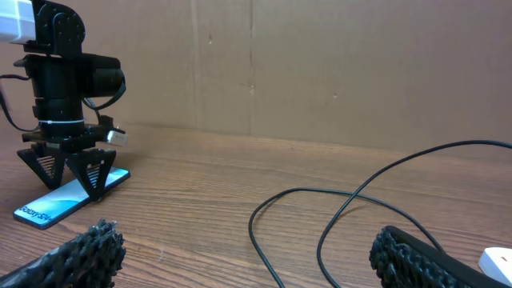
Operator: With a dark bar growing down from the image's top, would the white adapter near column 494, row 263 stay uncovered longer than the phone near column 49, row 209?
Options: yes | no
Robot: yes
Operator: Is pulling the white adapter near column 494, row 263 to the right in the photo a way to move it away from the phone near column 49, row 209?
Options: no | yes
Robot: yes
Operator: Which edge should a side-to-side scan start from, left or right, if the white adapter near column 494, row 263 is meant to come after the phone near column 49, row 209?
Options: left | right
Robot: left
